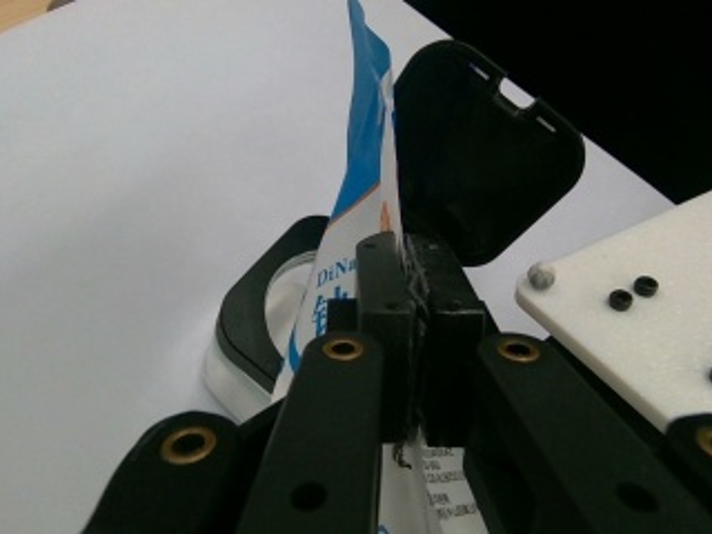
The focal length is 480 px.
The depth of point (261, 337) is 17.2 centimetres.
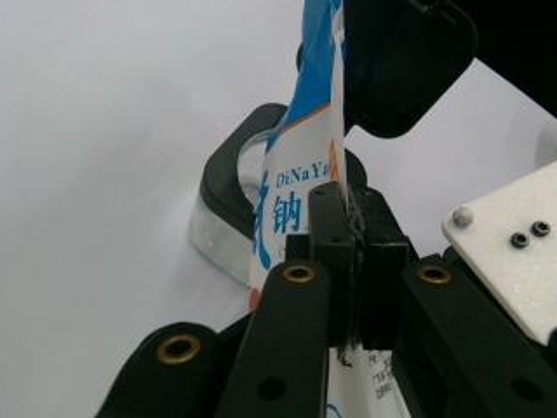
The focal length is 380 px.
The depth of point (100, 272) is 22.3 centimetres.
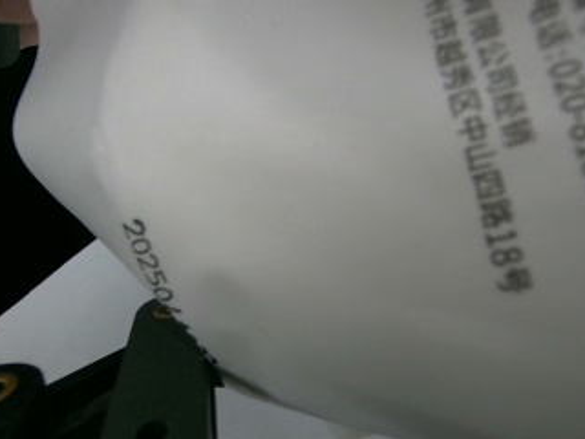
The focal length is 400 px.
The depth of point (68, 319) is 28.7 centimetres.
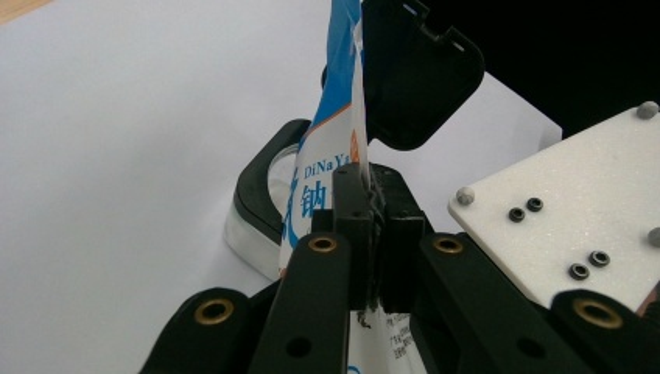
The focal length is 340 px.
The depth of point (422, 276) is 7.2 centimetres.
